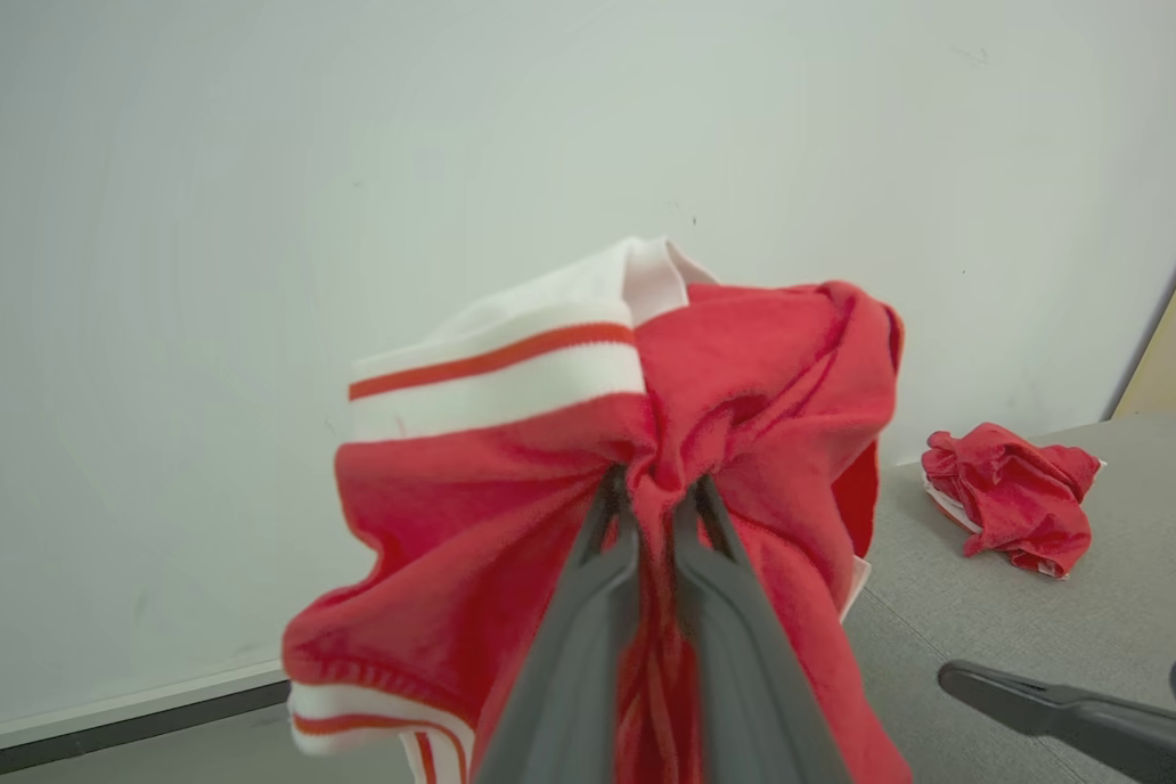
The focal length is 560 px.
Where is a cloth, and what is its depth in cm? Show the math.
Pixel: (1009, 486)
Edges: (994, 550), (1020, 439)
Apparent size = sqrt((1020 - 994)^2 + (550 - 439)^2) = 114 px
Actual size ≈ 10.9 cm
Depth = focal length * actual size / apparent size = 560 * 10.9 / 114 = 53.5 cm
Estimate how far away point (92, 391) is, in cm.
47.1
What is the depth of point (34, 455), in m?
0.469
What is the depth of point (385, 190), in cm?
51.5
